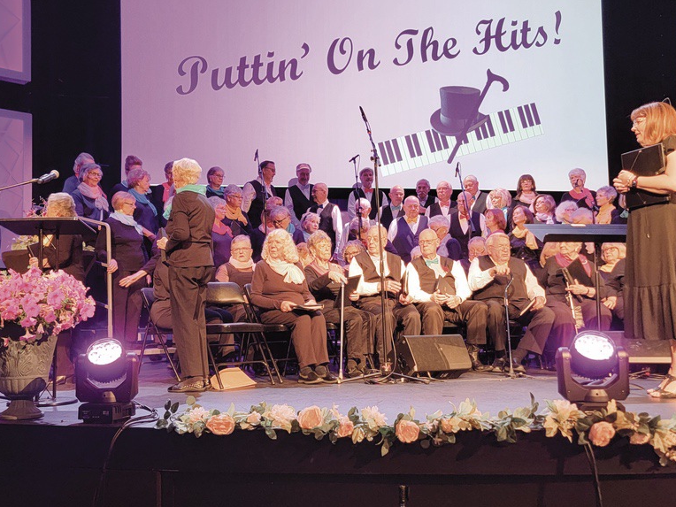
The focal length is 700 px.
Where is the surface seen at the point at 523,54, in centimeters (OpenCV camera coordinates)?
(204, -220, 790)

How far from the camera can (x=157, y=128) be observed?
7661 millimetres

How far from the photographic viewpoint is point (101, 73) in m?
8.12

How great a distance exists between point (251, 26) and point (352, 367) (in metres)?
4.28

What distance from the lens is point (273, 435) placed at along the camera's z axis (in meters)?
2.70

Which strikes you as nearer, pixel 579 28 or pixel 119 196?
pixel 119 196

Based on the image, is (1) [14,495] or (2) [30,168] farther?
(2) [30,168]

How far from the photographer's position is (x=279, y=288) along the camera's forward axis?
5.26 m

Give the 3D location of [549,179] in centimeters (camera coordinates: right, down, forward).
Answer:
(233, -82, 788)

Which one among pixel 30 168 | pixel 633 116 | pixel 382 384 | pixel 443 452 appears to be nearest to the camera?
pixel 443 452

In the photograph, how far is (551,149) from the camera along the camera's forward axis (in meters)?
7.90

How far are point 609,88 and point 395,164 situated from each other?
3009mm

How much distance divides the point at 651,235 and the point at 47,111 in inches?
259

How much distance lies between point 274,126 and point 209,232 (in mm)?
3344

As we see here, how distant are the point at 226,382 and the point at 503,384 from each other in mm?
1810

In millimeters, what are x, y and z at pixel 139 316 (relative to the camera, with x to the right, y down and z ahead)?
(-1650, 522, 5745)

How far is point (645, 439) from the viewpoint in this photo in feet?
8.43

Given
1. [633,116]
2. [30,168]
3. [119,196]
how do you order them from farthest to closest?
[30,168] → [119,196] → [633,116]

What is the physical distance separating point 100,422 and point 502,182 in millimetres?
5854

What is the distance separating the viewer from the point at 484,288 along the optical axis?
5.97m

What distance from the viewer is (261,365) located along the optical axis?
589 centimetres

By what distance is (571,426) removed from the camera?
262cm

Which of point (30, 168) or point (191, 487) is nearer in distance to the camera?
point (191, 487)
